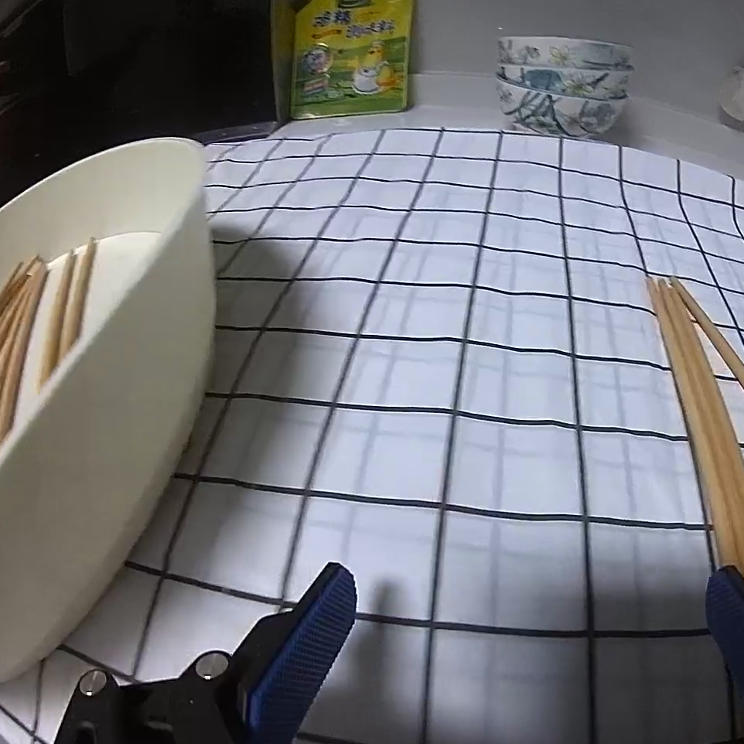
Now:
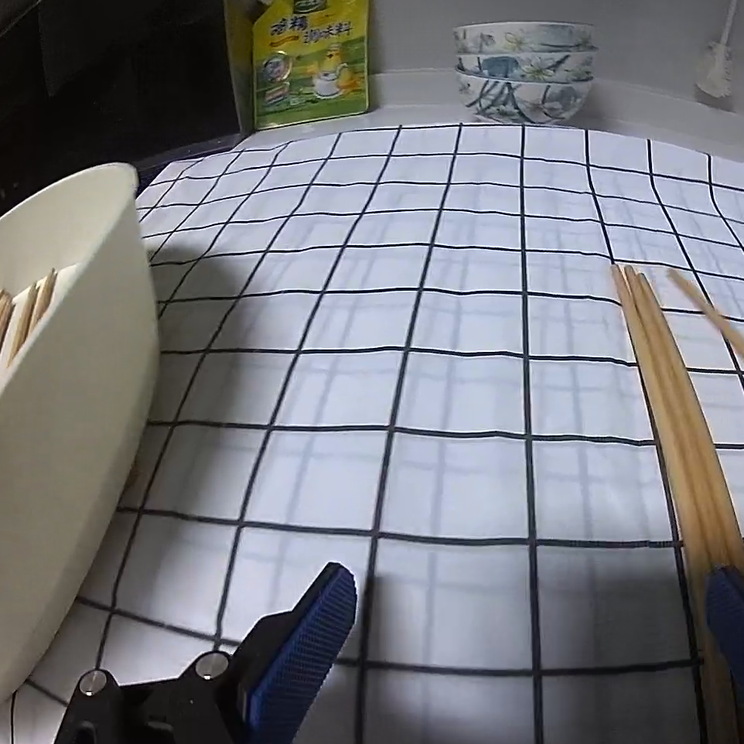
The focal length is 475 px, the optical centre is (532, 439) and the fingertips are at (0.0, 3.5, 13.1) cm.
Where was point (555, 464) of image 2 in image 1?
[602, 452]
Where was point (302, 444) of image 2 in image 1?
[366, 422]
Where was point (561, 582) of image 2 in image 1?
[609, 555]
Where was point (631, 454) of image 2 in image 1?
[668, 447]
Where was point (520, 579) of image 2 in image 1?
[574, 551]
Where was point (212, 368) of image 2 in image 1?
[269, 346]
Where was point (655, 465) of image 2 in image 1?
[688, 458]
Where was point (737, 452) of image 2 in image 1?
out of view
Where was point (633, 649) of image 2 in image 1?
[672, 616]
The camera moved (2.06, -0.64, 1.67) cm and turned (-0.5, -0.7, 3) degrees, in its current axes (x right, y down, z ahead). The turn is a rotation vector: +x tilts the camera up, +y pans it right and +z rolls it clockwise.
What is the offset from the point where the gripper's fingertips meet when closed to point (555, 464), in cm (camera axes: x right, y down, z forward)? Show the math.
Match in image 1: (602, 452)
Lens distortion: small
With the camera's turn undone = (602, 452) rotated by (0.5, 0.7, -3) degrees = (608, 444)
Disparity in x = 608 - 555 = 53 px
Pixels from centre = 608 - 532 = 76 px
Depth = (focal length * move right - pixels from centre * move ahead) / disparity = (475 * 2.06 - 76 * 1.67) / 53 = (978.5 - 126.92) / 53 = 851.58 / 53 = 16.1 cm
Right of the camera = (x - centre x) * depth / focal length = (555 - 532) * 16.1 / 475 = 0.8 cm
Down from the camera = (y - centre y) * depth / focal length = (464 - 439) * 16.1 / 475 = 0.8 cm
Offset = (right, down, depth) - fingertips = (0.8, 0.8, 16.1) - (0.0, 3.5, 13.1) = (0.8, -2.7, 3.0) cm
Is that point where the fingertips would close? no
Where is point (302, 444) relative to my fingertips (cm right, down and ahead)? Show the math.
Match in image 1: (366, 422)
Lens distortion: too large to triangulate
Depth by eye: about 14.9 cm
Right of the camera: about -7.9 cm
Down from the camera: about 0.2 cm
Offset = (right, down, depth) - fingertips = (-7.9, 0.2, 14.9) - (0.0, 3.5, 13.1) = (-7.9, -3.3, 1.8) cm
Is that point where the fingertips would close? no
